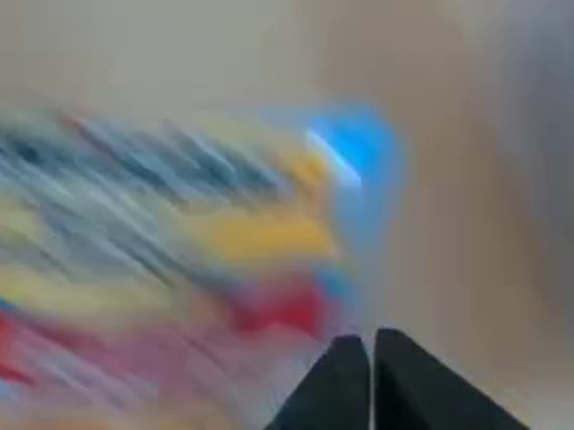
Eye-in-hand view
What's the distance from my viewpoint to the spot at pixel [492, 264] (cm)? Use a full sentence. The range from the camera to the spot at pixel [492, 264] is 19.8 cm.
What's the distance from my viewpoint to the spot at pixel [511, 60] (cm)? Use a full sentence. The range from the camera to the spot at pixel [511, 60] is 22.0 cm.
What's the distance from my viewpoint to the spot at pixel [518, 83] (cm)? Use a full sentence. The range from the camera to the spot at pixel [518, 83] is 21.8 cm.
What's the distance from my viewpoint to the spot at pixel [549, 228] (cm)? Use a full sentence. The range from the camera to the spot at pixel [549, 228] is 20.4 cm.
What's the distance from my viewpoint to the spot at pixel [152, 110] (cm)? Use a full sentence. The range from the camera to the spot at pixel [152, 110] is 19.9 cm.
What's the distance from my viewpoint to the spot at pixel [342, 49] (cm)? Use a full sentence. The range from the camera to the spot at pixel [342, 49] is 21.4 cm.
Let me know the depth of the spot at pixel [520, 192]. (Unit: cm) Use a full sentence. The scene depth at the spot at pixel [520, 192] is 20.7 cm.
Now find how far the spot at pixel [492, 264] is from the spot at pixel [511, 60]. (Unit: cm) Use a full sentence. The vector from the spot at pixel [511, 60] to the spot at pixel [492, 264] has a length of 6.8 cm.
